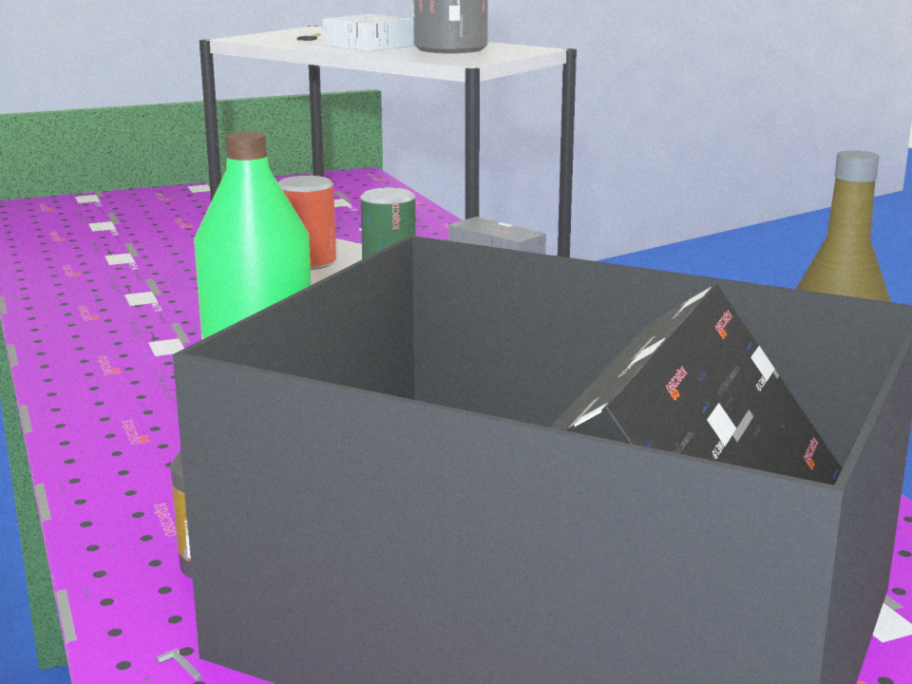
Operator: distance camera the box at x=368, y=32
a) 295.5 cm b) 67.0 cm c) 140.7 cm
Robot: c
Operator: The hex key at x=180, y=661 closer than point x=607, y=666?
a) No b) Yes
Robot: a
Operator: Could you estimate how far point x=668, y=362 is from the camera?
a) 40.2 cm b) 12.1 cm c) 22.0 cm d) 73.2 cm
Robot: d
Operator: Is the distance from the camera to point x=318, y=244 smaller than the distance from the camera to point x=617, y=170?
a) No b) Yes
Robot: b
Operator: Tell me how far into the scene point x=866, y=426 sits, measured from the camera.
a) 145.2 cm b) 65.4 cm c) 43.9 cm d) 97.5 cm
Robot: b
